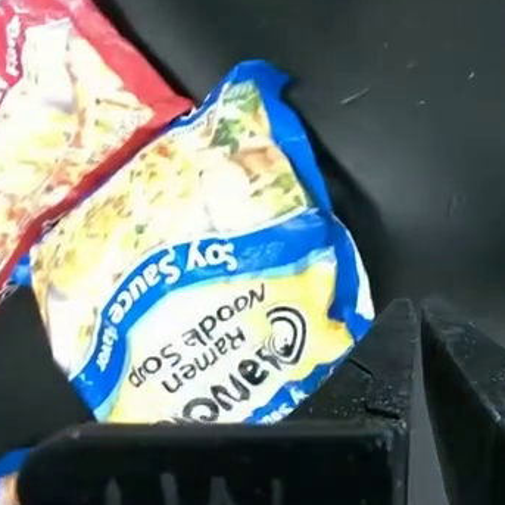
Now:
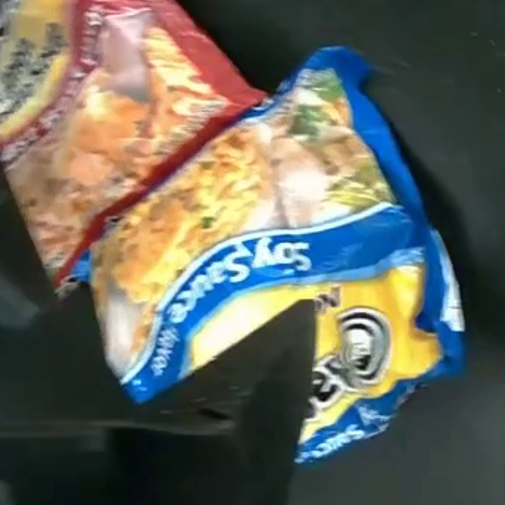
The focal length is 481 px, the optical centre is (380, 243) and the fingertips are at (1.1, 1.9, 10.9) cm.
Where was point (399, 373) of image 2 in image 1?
[317, 358]
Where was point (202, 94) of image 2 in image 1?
[128, 105]
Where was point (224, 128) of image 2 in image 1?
[152, 138]
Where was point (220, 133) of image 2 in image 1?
[148, 142]
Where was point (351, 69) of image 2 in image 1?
[269, 81]
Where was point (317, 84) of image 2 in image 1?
[237, 97]
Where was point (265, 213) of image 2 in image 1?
[194, 219]
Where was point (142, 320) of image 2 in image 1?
[84, 320]
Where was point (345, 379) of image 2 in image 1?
[274, 364]
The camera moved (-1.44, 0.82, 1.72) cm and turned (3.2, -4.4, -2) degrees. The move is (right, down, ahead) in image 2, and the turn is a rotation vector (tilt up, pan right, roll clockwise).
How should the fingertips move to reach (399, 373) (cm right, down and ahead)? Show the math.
In image 1: (317, 358)
Lens distortion: small
With the camera's turn undone = (317, 358) rotated by (-3.2, 4.4, 2) degrees = (349, 384)
Disparity in x = 349 - 399 = -50 px
Pixels from centre = 349 - 380 = -31 px
Depth = (focal length * move right - pixels from centre * move ahead) / disparity = (481 * (-1.44) - (-31) * 1.72) / (-50) = (-692.64 - (-53.32)) / (-50) = -639.32 / (-50) = 12.8 cm
Right of the camera = (x - centre x) * depth / focal length = (399 - 380) * 12.8 / 481 = 0.5 cm
Down from the camera = (y - centre y) * depth / focal length = (373 - 243) * 12.8 / 481 = 3.5 cm
Offset = (right, down, depth) - fingertips = (0.5, 3.5, 12.8) - (1.1, 1.9, 10.9) = (-0.6, 1.6, 1.9) cm
Between the fingers? no
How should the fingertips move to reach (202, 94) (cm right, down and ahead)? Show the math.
In image 1: (128, 105)
Lens distortion: small
With the camera's turn undone = (128, 105) rotated by (-3.2, 4.4, 2) degrees = (181, 130)
Disparity in y = 130 - 94 = 36 px
Pixels from centre = 130 - 243 = -113 px
Depth = (focal length * move down - pixels from centre * move ahead) / disparity = (481 * 0.82 - (-113) * 1.72) / 36 = (394.42 - (-194.36)) / 36 = 588.78 / 36 = 16.4 cm
Right of the camera = (x - centre x) * depth / focal length = (202 - 380) * 16.4 / 481 = -6.1 cm
Down from the camera = (y - centre y) * depth / focal length = (94 - 243) * 16.4 / 481 = -5.1 cm
Offset = (right, down, depth) - fingertips = (-6.1, -5.1, 16.4) - (1.1, 1.9, 10.9) = (-7.2, -7.0, 5.5) cm
Between the fingers? no
